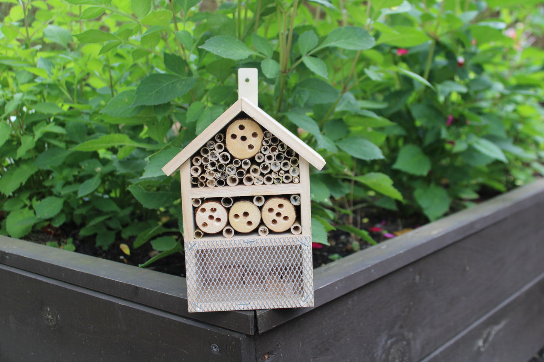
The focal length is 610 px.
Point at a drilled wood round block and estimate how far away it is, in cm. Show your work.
Location: (244, 138)
Opposite edges: (241, 158), (247, 119)
Apparent span = √((247 - 241)² + (158 - 119)²) = 39 px
Physical span ≈ 4.8 cm
Depth = focal length · physical span / apparent span = 610 · 4.8 / 39 = 75.1 cm
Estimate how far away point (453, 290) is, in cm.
115.2
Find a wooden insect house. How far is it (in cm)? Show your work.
Location: (246, 210)
Opposite edges: (243, 68), (249, 308)
Apparent span = √((249 - 243)² + (308 - 68)²) = 240 px
Physical span ≈ 28.9 cm
Depth = focal length · physical span / apparent span = 610 · 28.9 / 240 = 73.5 cm
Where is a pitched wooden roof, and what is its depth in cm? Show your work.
Location: (259, 119)
Opposite edges: (162, 168), (316, 152)
Apparent span = √((316 - 162)² + (168 - 152)²) = 155 px
Physical span ≈ 18.1 cm
Depth = focal length · physical span / apparent span = 610 · 18.1 / 155 = 71.2 cm
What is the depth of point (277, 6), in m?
0.93
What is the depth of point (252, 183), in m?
0.72
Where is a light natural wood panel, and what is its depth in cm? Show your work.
Location: (248, 190)
Opposite edges: (188, 193), (309, 187)
Apparent span = √((309 - 188)² + (193 - 187)²) = 121 px
Physical span ≈ 14.4 cm
Depth = focal length · physical span / apparent span = 610 · 14.4 / 121 = 72.6 cm
